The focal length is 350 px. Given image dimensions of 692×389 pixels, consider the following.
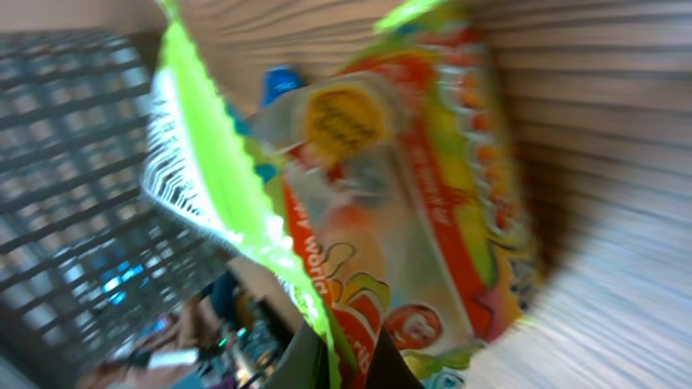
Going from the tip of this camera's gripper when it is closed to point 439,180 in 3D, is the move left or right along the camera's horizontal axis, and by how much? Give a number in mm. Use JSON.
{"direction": "right", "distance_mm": 29}

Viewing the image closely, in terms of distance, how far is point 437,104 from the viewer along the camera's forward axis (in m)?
0.104

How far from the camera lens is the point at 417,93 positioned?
4.08 inches

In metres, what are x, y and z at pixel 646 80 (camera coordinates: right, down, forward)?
(0.077, -0.029, 0.088)

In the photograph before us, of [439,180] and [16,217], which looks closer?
[439,180]

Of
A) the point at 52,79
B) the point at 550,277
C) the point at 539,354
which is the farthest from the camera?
the point at 52,79

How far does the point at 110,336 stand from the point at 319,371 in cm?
47.9

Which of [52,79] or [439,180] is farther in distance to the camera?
[52,79]

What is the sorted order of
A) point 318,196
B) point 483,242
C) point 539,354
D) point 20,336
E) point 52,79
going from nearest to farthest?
point 318,196 < point 483,242 < point 539,354 < point 52,79 < point 20,336

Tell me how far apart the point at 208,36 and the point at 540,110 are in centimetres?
27.4

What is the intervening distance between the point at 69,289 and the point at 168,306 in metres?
0.120

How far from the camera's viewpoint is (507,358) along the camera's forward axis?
6.67 inches

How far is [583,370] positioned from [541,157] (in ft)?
0.296

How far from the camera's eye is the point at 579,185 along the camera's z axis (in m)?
0.111

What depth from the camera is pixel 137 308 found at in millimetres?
438

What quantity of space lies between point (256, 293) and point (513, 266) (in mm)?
521

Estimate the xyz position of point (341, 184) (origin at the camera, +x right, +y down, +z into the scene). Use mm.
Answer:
(0, -2, 88)

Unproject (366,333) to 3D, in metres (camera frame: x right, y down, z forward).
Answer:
(0.005, 0.028, 0.070)

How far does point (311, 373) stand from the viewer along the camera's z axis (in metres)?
0.061

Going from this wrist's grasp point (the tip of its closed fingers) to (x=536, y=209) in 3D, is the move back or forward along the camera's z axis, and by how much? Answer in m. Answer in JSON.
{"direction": "forward", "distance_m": 0.031}

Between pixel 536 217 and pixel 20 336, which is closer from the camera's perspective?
pixel 536 217

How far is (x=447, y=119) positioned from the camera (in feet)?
0.344

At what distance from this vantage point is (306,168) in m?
0.086

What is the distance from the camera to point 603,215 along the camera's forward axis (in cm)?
10.9

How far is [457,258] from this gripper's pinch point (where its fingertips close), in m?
0.038

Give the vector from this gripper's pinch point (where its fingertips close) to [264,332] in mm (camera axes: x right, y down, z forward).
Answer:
(-116, 172, 424)

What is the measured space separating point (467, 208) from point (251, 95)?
21.7 cm
